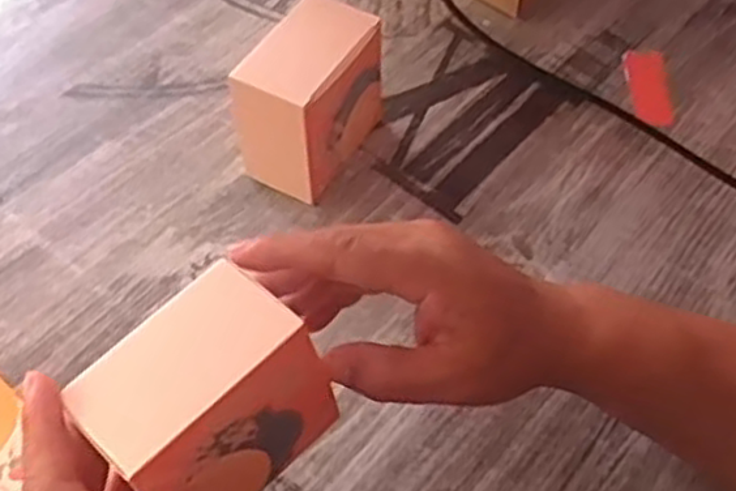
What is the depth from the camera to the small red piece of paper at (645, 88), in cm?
63.5
